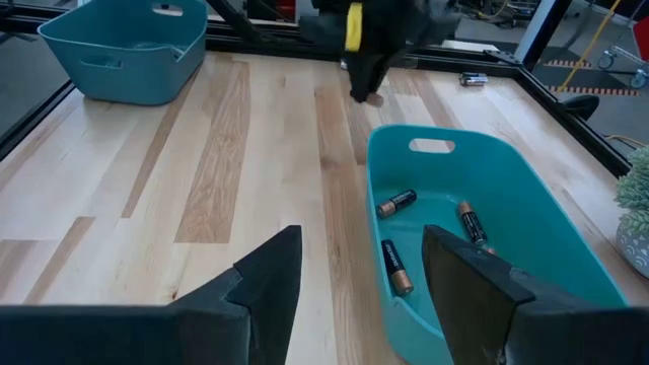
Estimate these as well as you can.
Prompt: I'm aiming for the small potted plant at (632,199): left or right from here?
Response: Right!

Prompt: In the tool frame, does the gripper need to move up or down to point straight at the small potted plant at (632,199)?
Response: Down.

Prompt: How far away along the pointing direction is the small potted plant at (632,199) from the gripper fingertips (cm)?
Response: Approximately 17.7 cm.

